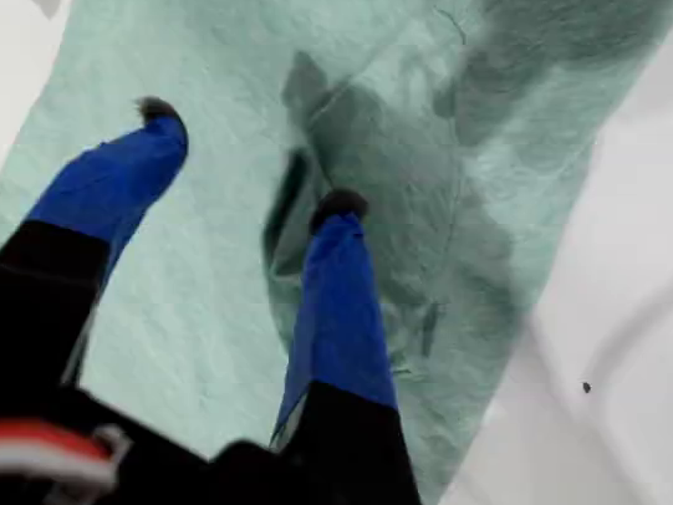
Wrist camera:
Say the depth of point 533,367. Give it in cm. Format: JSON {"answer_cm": 21.3}
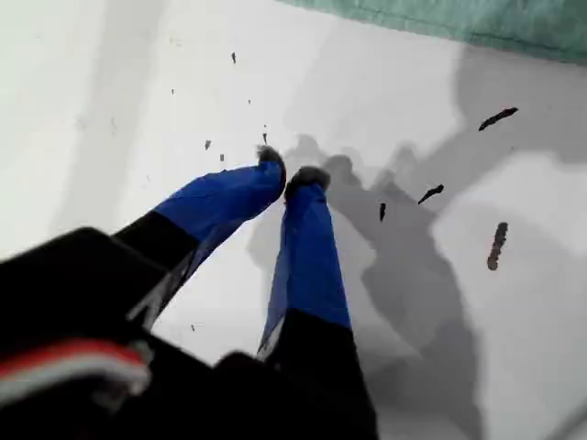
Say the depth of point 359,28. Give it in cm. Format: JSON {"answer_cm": 15.5}
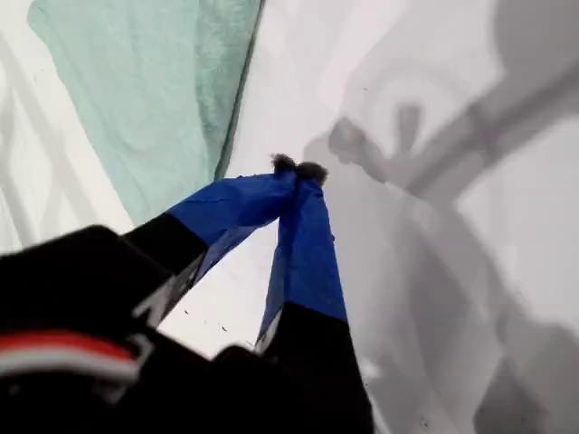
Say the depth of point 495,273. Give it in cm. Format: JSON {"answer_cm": 14.9}
